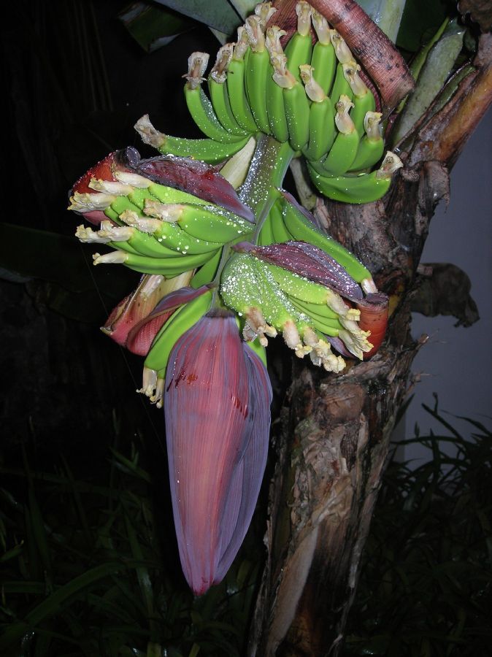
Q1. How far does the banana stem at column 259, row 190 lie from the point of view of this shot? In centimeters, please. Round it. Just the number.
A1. 66

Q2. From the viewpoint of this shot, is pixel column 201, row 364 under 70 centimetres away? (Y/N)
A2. Y

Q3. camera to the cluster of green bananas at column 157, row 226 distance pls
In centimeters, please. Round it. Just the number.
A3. 55

